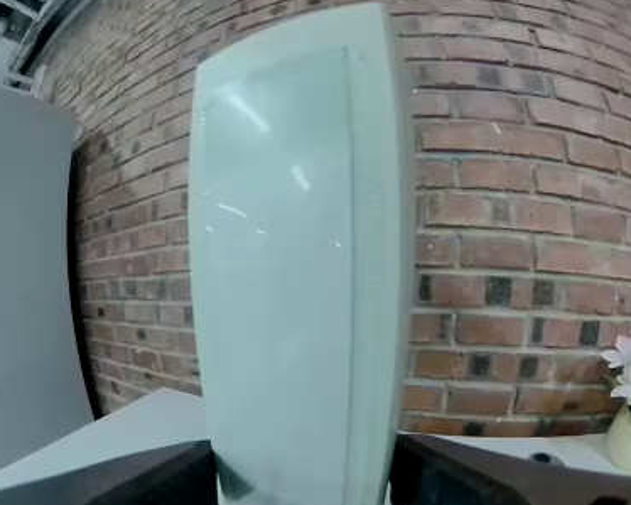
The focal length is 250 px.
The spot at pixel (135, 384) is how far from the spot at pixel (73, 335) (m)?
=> 0.246 m
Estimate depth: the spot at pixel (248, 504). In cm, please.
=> 5.7 cm
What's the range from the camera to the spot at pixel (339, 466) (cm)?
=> 4.8 cm
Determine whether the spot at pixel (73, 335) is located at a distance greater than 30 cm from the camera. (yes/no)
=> Yes
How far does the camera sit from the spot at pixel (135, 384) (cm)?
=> 53.7 cm
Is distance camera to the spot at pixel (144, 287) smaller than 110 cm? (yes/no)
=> Yes
